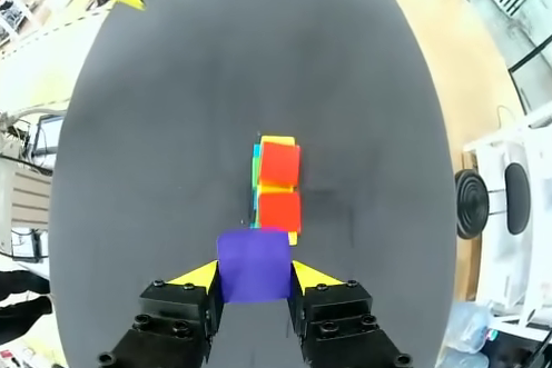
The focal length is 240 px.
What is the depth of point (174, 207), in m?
0.279
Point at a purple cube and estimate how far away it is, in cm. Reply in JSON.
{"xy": [254, 265], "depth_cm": 10.2}
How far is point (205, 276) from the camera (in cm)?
9.3
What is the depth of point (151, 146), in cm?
29.2
